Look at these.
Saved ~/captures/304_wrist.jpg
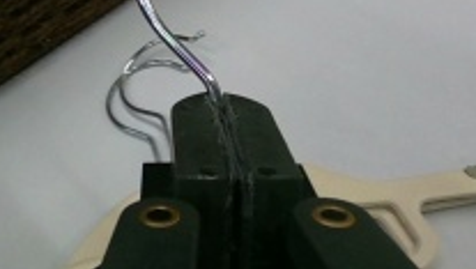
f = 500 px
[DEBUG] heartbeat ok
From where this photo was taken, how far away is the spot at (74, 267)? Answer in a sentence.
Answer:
The distance between the lens and the spot at (74, 267) is 19.7 centimetres.
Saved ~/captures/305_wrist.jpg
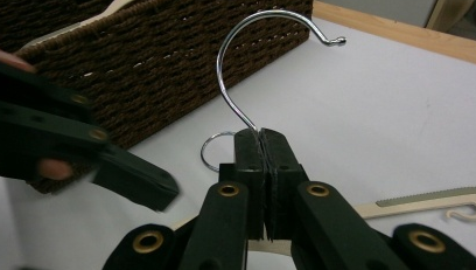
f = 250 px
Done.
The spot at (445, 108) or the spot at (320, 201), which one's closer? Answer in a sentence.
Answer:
Out of the spot at (320, 201) and the spot at (445, 108), closest to the camera is the spot at (320, 201).
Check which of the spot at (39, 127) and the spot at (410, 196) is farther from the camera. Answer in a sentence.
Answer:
Comparing how far the spot at (39, 127) and the spot at (410, 196) are from the camera, the farther is the spot at (410, 196).
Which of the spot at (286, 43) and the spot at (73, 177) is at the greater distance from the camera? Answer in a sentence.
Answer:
Between the spot at (73, 177) and the spot at (286, 43), the one that lies farther from the camera is the spot at (286, 43).
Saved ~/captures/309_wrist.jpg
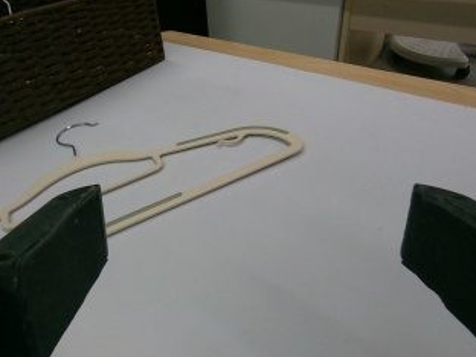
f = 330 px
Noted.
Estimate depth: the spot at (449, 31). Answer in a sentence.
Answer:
The range from the camera to the spot at (449, 31) is 122.4 centimetres.
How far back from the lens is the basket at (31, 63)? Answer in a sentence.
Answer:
The range from the camera to the basket at (31, 63) is 38.4 centimetres.
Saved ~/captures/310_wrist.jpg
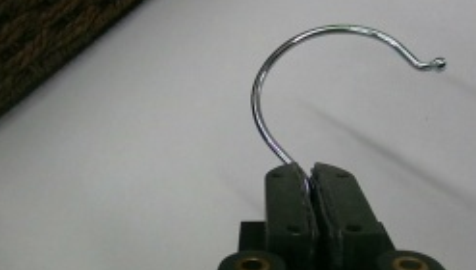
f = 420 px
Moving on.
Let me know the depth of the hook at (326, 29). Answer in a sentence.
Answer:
From the lens, the hook at (326, 29) is about 18.8 centimetres away.
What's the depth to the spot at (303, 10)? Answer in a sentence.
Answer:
Along the camera's viewing axis, the spot at (303, 10) is 20.0 centimetres out.
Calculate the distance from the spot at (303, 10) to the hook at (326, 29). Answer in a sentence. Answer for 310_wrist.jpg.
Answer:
Taking depth into account, the spot at (303, 10) and the hook at (326, 29) are 1.8 centimetres apart.
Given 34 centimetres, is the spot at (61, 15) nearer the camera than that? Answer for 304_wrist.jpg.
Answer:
Yes.
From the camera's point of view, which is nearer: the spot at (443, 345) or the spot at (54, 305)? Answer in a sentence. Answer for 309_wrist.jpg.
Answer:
The nearer to the camera, of the spot at (443, 345) and the spot at (54, 305), is the spot at (54, 305).
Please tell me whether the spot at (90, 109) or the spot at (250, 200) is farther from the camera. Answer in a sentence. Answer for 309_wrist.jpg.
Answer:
Out of the spot at (90, 109) and the spot at (250, 200), the one further from the camera is the spot at (90, 109).
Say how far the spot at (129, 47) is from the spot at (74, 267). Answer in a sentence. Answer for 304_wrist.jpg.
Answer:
The spot at (129, 47) and the spot at (74, 267) are 12.7 centimetres apart.
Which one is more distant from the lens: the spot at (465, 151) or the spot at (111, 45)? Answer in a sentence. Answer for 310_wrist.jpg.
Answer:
When the spot at (465, 151) and the spot at (111, 45) are compared by camera distance, the farther is the spot at (111, 45).
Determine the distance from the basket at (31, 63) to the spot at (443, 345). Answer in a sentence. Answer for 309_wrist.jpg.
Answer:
Measured point to point, the basket at (31, 63) and the spot at (443, 345) are 47.3 centimetres apart.
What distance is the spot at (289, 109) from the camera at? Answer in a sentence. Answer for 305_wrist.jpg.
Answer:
The spot at (289, 109) sits 27.6 centimetres from the camera.
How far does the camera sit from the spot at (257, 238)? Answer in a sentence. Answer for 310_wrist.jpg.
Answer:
Measured from the camera, the spot at (257, 238) is 8.8 centimetres away.
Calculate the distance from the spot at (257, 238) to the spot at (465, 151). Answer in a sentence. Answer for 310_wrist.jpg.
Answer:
Measured in 3D, the distance from the spot at (257, 238) to the spot at (465, 151) is 9.0 centimetres.
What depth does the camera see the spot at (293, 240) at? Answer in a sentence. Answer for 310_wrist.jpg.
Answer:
The spot at (293, 240) lies at roughly 7.7 centimetres from the camera.
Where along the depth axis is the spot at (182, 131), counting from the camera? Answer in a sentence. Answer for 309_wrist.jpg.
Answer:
The depth of the spot at (182, 131) is 37.8 centimetres.
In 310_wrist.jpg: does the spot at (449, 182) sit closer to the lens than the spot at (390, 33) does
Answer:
Yes.
